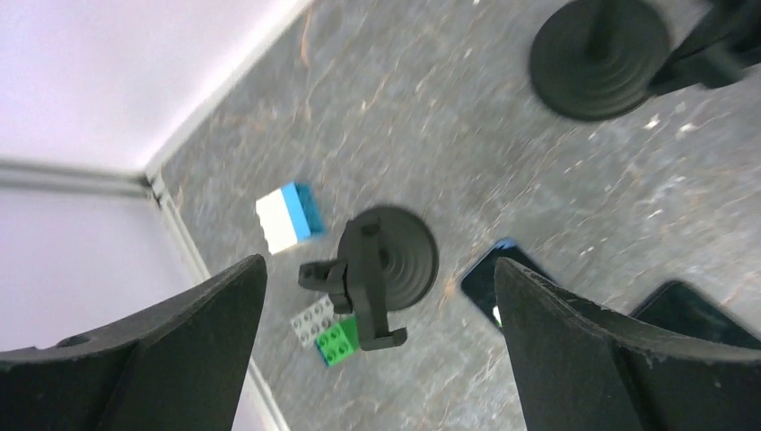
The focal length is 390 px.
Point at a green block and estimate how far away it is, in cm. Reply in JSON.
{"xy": [336, 343], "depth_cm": 37.6}
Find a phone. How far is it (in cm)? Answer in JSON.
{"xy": [476, 285], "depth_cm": 37.6}
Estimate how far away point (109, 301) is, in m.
0.469
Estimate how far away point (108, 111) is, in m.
0.477
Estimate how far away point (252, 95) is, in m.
0.497
